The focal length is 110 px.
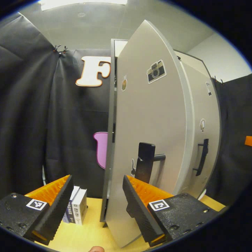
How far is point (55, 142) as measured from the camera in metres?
0.59

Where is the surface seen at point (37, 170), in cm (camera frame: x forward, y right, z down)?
(42.6, -47.5, 28.5)

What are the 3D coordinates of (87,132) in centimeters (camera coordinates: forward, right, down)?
(66.9, -23.9, 4.9)

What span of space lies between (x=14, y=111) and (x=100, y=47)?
2.709 feet

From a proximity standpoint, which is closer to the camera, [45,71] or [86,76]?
[45,71]

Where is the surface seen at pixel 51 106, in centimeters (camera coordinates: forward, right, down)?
(58.4, -46.4, -14.9)

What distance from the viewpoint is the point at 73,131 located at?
652 millimetres

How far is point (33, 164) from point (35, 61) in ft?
2.18

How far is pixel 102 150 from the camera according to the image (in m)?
0.69

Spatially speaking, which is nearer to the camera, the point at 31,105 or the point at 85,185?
the point at 31,105

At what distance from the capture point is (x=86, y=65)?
65.1 cm

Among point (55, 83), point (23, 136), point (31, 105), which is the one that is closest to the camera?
point (23, 136)

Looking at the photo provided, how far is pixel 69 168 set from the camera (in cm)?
64.3

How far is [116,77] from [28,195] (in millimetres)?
418

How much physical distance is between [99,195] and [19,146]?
0.68 m

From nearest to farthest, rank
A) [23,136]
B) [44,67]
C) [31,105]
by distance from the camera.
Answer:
1. [23,136]
2. [31,105]
3. [44,67]

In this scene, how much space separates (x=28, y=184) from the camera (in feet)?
1.08

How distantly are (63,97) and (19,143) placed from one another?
443mm

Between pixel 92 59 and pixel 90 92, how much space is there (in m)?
0.31

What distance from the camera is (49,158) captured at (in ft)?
1.83

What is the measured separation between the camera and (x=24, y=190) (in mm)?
279

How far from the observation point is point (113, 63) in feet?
1.15

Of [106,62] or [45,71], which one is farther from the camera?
[106,62]
